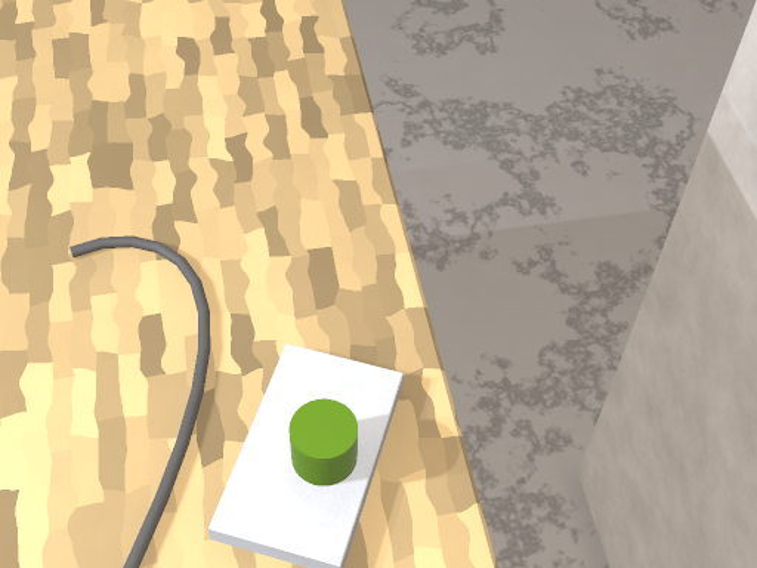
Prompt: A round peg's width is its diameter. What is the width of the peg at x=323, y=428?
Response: 2.6 cm

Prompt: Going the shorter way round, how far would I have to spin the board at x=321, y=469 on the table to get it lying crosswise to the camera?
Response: 74°

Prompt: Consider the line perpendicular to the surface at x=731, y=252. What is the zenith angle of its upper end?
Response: 90°

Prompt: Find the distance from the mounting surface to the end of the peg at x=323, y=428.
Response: 2.2 cm

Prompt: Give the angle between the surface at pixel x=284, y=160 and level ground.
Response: 0°

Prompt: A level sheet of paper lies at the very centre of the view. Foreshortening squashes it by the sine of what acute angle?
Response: 52°

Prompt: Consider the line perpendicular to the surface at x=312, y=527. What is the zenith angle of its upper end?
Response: 0°

